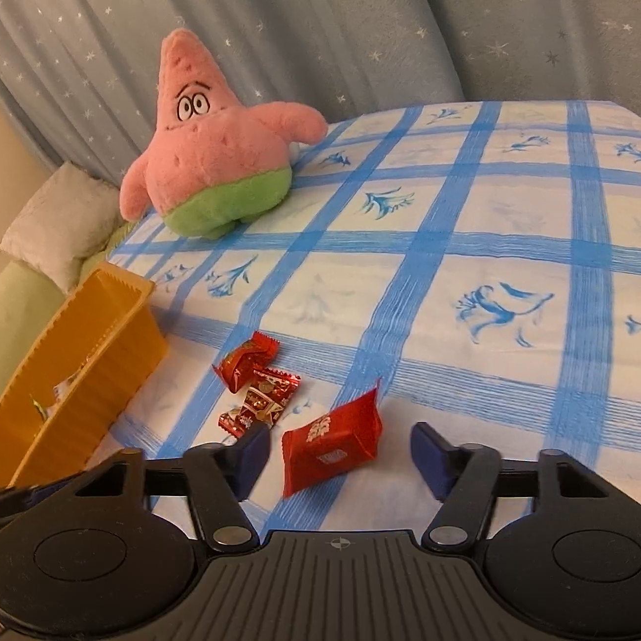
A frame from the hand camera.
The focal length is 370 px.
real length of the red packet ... 0.052 meters
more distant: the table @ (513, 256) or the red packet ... the table
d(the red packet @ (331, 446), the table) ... 0.165 meters
